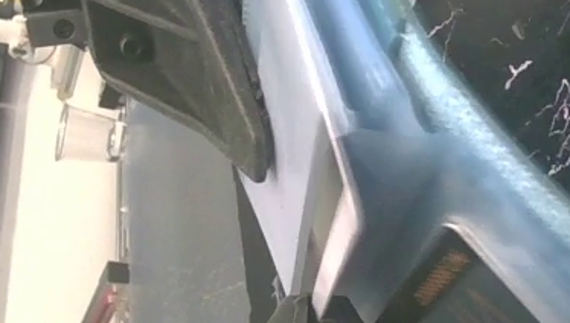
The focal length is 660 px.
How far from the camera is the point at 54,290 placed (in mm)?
2361

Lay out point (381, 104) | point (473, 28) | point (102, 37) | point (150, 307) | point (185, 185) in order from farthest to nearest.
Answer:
point (150, 307)
point (185, 185)
point (473, 28)
point (102, 37)
point (381, 104)

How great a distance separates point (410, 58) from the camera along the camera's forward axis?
10.7 cm

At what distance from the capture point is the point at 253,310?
1.572 feet

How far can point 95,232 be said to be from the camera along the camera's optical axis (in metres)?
2.555

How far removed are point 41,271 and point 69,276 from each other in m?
0.095

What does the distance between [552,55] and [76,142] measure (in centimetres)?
89.9

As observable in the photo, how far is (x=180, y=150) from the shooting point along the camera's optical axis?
2.440ft

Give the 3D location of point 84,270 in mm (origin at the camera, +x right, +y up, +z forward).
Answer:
(-734, -404, 2448)

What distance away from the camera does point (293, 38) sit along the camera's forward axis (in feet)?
0.383

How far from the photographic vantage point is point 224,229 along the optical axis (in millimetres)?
566

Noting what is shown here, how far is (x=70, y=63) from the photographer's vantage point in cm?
150.7

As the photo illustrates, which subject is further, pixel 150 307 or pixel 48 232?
pixel 48 232

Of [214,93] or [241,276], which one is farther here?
[241,276]

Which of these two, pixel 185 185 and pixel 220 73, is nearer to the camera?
pixel 220 73

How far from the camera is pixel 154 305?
2.460 ft

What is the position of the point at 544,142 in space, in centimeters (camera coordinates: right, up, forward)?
(9.9, 0.7, 24.8)

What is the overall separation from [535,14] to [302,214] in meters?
0.184

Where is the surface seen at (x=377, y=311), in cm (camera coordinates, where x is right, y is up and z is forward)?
(1.8, -2.9, 12.7)

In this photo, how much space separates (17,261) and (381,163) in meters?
2.508

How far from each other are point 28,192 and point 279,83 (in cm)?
264.3

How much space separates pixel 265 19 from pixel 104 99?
3.525 ft

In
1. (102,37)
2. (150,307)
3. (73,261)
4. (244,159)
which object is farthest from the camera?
(73,261)
